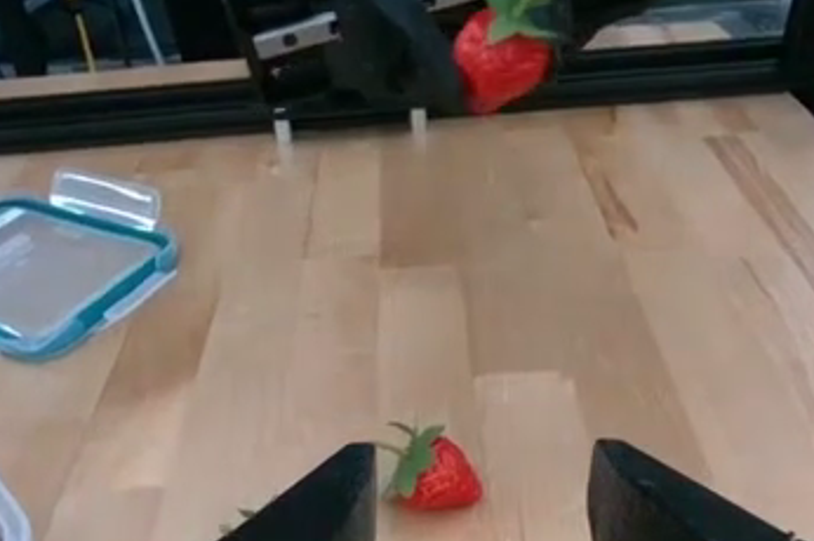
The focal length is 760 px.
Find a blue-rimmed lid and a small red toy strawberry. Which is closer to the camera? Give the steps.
Blue-rimmed lid: at (34, 271), depth ≈ 46.5 cm
Small red toy strawberry: at (436, 483), depth ≈ 30.4 cm
Compare the depths: 30.4 < 46.5
Closer: small red toy strawberry
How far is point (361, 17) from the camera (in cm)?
29.7
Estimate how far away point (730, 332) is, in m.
0.388
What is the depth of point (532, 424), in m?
0.348
